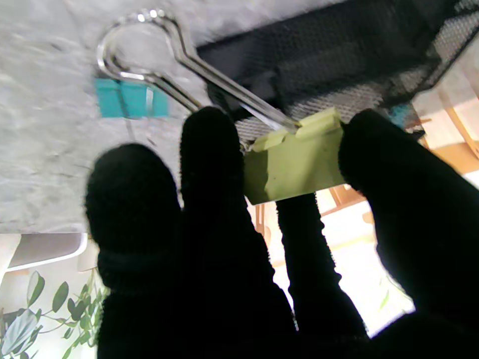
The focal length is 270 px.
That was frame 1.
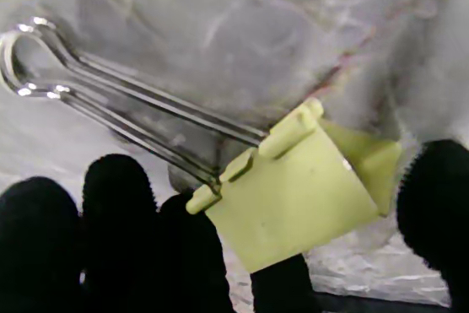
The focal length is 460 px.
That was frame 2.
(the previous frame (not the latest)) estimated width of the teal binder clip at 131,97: 3cm
